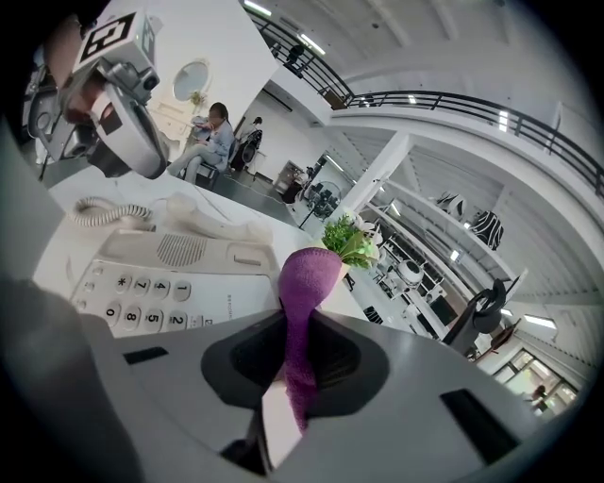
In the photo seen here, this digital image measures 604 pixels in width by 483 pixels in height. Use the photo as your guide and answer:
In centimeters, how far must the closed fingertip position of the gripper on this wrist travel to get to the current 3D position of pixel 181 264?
11.3

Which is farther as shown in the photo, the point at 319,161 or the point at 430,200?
the point at 319,161

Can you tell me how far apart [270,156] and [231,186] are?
204.2 centimetres

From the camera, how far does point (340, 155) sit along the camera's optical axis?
4.40 meters

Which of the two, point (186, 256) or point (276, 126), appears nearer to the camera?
point (186, 256)

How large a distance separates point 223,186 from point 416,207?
3.24 metres

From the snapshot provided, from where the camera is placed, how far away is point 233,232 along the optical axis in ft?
0.83

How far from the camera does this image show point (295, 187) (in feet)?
13.95

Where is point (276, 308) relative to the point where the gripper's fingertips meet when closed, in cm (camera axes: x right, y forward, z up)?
(-1.6, 1.7, -1.0)

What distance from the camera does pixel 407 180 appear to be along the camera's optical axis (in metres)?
2.86

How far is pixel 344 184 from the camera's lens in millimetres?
4881

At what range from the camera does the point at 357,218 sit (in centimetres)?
30.2

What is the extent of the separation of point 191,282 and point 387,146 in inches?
97.81

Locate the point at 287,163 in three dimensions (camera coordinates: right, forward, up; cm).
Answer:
(-45.9, 432.5, 249.1)

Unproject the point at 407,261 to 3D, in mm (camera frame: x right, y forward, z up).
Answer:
(1188, 1373, -249)

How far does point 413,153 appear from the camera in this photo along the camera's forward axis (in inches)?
79.33

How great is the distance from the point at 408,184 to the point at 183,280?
4.22 meters

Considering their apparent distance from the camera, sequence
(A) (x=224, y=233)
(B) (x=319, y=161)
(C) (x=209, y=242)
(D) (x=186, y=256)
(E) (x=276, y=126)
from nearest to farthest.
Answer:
(D) (x=186, y=256) < (C) (x=209, y=242) < (A) (x=224, y=233) < (E) (x=276, y=126) < (B) (x=319, y=161)

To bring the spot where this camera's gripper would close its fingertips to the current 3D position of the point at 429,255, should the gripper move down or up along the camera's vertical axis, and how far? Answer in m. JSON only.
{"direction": "down", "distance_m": 0.101}

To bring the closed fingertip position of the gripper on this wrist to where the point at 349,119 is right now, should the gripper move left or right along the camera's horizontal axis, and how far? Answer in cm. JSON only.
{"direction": "right", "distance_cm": 107.0}

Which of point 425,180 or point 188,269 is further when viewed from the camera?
point 425,180

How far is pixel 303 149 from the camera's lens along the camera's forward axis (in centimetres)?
417.5

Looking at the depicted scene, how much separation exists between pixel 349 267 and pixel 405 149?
2.32 m

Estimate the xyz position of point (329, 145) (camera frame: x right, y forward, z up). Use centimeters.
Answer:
(96.3, 426.0, 318.3)

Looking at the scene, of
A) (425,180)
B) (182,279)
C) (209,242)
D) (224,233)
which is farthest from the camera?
(425,180)

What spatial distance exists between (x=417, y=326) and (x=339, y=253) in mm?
2185

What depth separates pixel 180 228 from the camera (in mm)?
192
